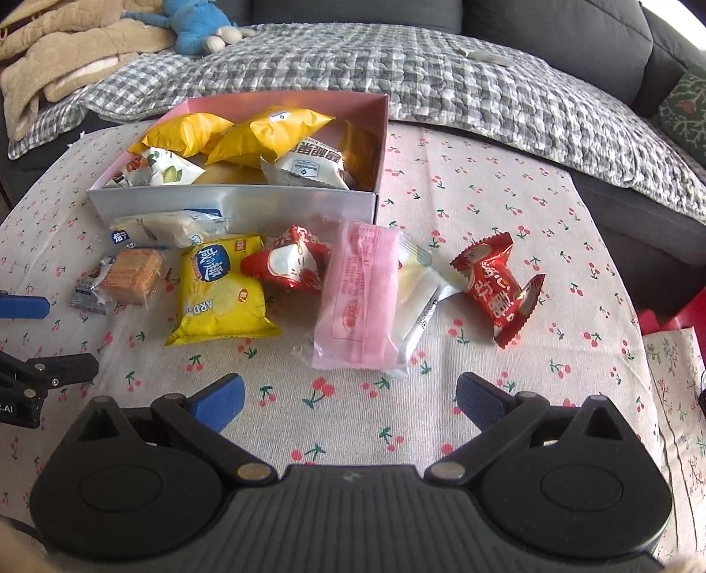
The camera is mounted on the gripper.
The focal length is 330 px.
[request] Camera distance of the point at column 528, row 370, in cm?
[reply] 18.1 centimetres.
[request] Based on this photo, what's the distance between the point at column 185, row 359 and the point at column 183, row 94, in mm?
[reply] 413 millimetres.
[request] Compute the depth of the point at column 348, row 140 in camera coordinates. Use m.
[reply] 0.271 metres.
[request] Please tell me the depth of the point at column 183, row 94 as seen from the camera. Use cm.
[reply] 36.6 centimetres.
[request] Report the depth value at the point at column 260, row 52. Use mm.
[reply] 390 millimetres.
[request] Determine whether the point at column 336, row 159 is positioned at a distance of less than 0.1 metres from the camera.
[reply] No.
